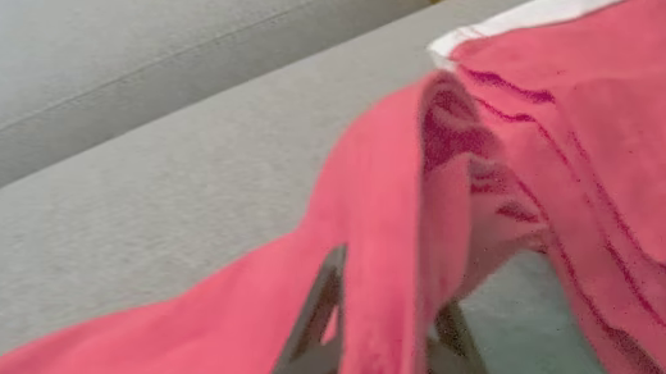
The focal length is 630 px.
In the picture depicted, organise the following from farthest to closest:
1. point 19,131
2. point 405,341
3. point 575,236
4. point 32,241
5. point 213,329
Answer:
point 19,131 > point 32,241 > point 213,329 > point 575,236 > point 405,341

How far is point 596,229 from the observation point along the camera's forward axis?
0.158 meters

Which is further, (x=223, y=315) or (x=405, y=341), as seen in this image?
(x=223, y=315)

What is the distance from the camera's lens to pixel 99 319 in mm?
199

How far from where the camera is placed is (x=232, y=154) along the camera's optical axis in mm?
292

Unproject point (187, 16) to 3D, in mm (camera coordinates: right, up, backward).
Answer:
(-120, 142, -538)

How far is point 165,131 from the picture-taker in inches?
13.50

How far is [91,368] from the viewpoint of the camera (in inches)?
7.25

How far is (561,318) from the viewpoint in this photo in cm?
17.0

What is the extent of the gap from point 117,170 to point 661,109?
0.248 metres

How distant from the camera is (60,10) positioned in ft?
1.940

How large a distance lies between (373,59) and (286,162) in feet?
0.314

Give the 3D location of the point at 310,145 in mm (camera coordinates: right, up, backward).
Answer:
(-9, 18, -275)

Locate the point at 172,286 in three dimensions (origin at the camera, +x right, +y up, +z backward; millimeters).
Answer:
(-57, -35, -226)

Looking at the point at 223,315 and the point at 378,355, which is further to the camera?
the point at 223,315

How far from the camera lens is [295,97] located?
0.323 metres

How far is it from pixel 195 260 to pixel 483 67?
0.122 meters

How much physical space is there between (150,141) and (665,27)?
246 mm

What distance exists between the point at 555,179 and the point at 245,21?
40.9 centimetres

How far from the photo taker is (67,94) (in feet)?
1.706

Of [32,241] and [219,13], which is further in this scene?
[219,13]

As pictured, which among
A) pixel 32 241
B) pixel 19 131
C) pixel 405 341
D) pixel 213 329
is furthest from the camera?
pixel 19 131

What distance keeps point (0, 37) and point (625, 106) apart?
1.887 feet
